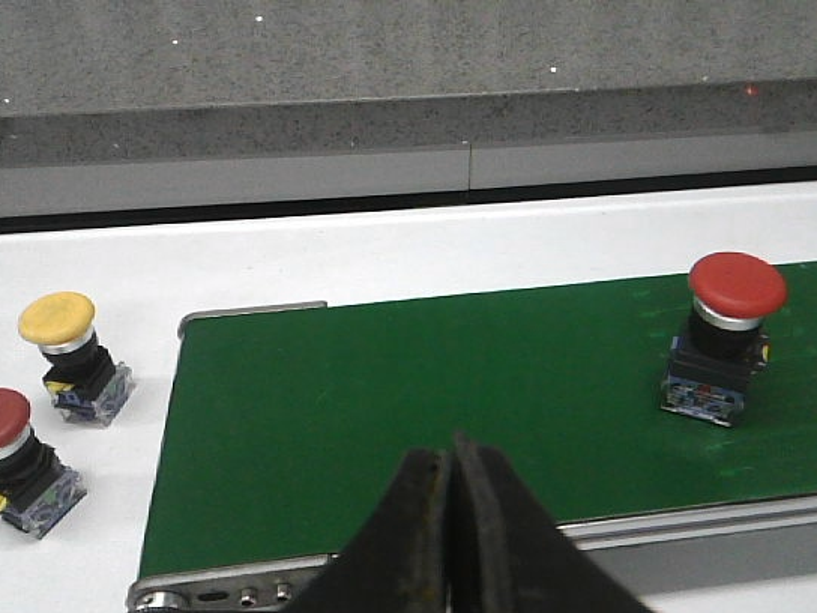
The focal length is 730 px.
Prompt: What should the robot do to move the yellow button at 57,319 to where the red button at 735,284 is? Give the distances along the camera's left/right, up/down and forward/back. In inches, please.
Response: Right by 12.8 inches, up by 0.5 inches, back by 3.1 inches.

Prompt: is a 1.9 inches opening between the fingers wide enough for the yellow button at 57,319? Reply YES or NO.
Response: YES.

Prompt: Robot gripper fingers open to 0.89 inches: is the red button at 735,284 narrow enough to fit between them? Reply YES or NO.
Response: NO.

